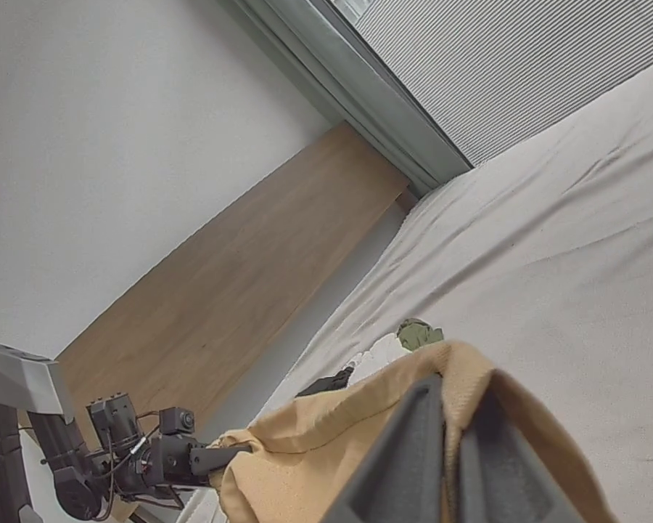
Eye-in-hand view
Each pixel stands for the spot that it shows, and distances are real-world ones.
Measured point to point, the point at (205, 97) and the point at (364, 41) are 663 mm apart.
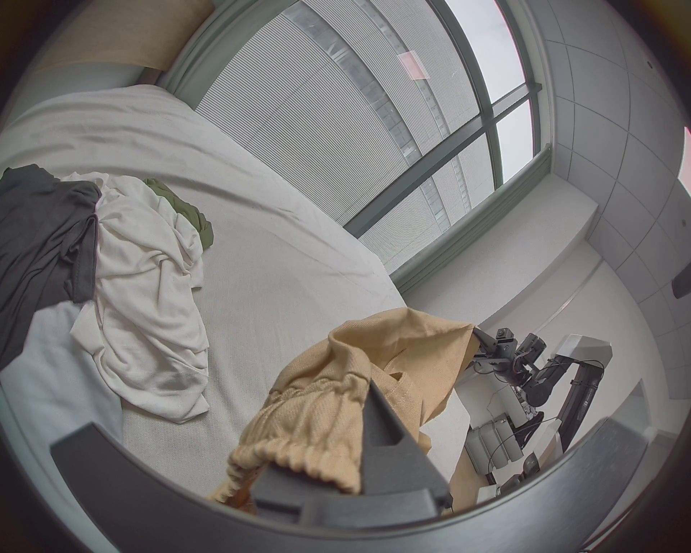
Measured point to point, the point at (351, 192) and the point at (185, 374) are 1421 mm apart.
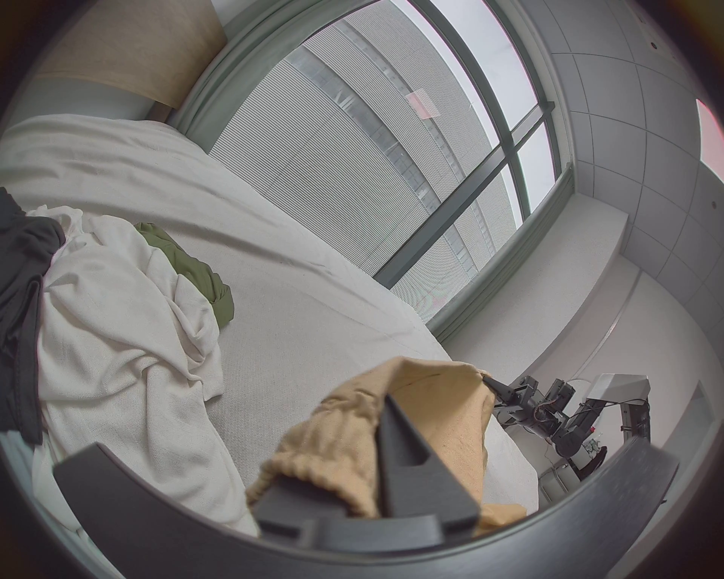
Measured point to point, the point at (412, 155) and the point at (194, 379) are 1418 mm apart.
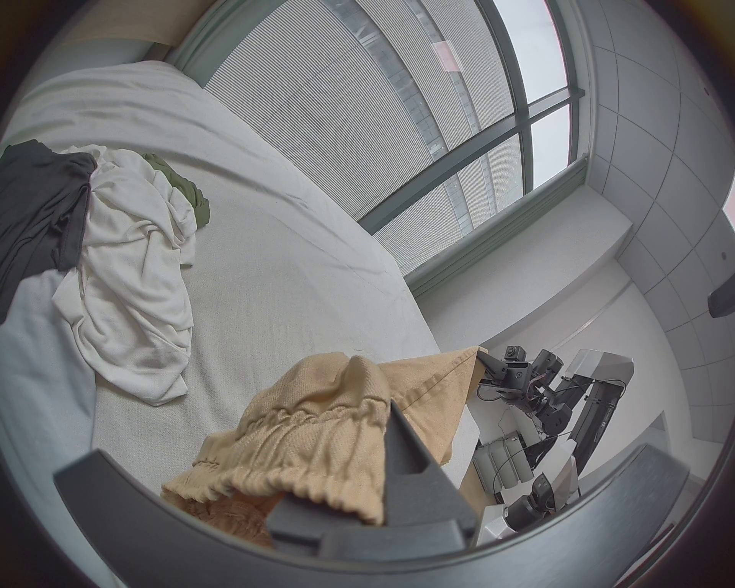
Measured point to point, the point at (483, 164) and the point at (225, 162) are 1701 mm apart.
